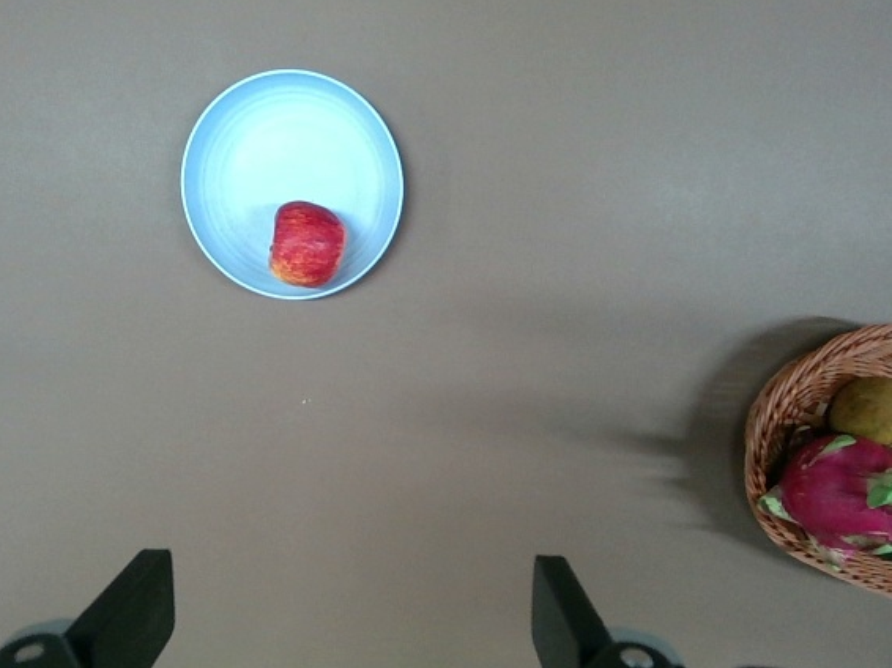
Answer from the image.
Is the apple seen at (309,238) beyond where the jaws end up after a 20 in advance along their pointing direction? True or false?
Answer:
false
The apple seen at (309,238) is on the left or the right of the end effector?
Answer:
left
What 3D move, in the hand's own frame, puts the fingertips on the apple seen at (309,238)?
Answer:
left: 2.3 in, up: 5.2 in and forward: 13.8 in
